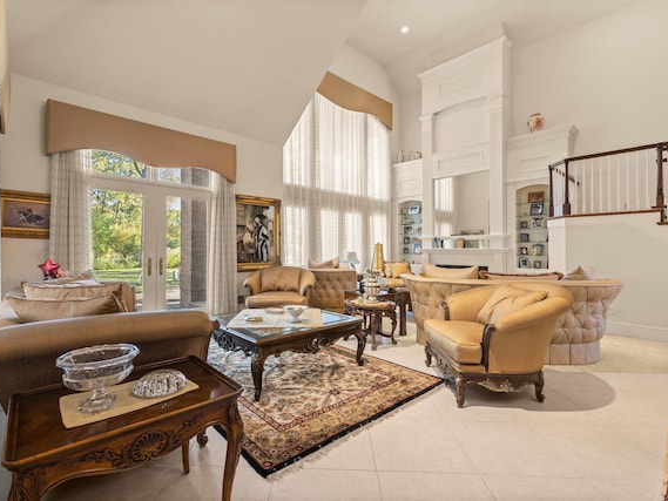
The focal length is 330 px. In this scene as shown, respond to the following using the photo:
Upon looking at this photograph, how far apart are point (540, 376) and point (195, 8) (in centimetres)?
540

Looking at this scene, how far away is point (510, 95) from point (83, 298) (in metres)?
8.50

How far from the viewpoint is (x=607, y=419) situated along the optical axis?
7.73 feet

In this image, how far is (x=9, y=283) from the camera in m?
3.59

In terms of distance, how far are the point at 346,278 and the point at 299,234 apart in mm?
1789

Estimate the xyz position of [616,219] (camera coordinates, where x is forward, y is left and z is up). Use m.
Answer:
(4.89, -4.06, 0.44)

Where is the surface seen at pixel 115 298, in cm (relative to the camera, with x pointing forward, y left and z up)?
(187, 129, -28)

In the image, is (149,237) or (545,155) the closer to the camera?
(149,237)

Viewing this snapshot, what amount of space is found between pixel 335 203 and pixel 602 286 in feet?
17.5

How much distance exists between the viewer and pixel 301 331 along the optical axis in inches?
105

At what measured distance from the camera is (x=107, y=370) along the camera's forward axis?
1.17 meters

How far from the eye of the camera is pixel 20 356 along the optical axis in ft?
4.45

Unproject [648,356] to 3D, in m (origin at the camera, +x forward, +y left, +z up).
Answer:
(3.86, -3.55, -1.20)

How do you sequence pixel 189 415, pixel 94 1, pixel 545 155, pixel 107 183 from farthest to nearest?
pixel 545 155 > pixel 107 183 > pixel 94 1 > pixel 189 415

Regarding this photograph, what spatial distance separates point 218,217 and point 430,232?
16.4 ft

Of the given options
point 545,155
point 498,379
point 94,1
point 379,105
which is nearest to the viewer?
point 498,379

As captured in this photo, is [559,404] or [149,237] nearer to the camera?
[559,404]

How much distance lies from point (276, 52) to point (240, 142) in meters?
1.60

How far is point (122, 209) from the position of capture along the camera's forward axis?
452cm

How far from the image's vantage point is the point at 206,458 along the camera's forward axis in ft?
6.07

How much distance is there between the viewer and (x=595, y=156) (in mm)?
5301

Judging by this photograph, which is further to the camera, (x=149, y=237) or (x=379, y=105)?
(x=379, y=105)

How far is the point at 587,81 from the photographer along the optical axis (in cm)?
659
